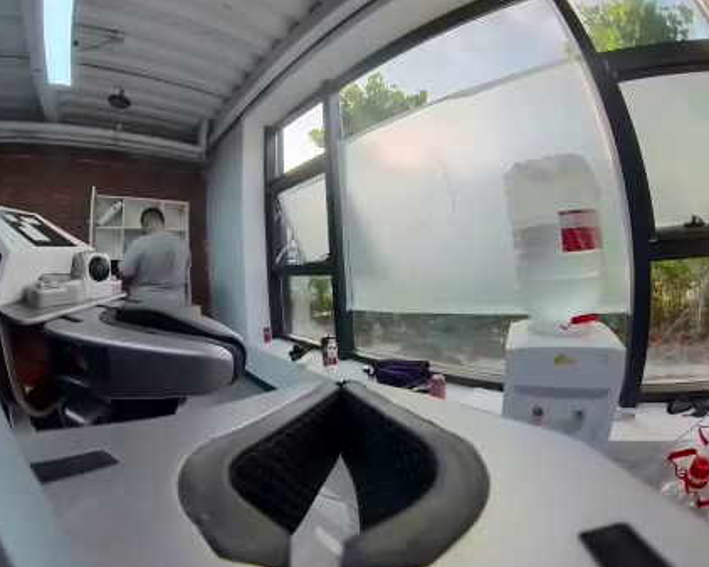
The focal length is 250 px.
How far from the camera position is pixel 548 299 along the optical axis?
1.920 ft

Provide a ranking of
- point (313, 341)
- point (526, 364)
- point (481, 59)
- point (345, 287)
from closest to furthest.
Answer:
point (526, 364) < point (481, 59) < point (345, 287) < point (313, 341)

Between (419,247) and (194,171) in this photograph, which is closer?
(419,247)

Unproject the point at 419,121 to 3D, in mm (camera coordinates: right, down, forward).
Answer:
(412, -996, 1378)

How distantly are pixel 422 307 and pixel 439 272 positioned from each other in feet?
0.788

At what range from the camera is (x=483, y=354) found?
1.313 meters

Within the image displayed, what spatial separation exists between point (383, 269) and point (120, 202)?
2.727 m

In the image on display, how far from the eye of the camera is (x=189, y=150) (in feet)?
7.848

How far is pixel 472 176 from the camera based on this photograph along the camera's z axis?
123.2cm

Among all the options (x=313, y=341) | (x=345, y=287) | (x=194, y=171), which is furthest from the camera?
(x=194, y=171)

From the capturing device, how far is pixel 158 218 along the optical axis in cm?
172.9

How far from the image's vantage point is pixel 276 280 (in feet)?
8.188

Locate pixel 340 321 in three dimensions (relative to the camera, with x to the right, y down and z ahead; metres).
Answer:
(-0.104, 0.278, 1.860)

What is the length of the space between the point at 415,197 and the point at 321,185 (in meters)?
0.889

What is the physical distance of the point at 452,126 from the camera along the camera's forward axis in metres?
1.252

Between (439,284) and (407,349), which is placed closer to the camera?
(439,284)

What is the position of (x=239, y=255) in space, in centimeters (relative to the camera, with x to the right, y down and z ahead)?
(-111.7, -25.9, 232.1)

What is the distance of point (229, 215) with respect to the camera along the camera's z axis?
2.436 metres

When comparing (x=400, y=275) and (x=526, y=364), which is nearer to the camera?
(x=526, y=364)

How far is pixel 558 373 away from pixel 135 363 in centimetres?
77.0

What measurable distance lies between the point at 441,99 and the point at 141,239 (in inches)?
91.70

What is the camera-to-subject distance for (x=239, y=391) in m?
2.105

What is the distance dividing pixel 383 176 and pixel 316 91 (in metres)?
1.160
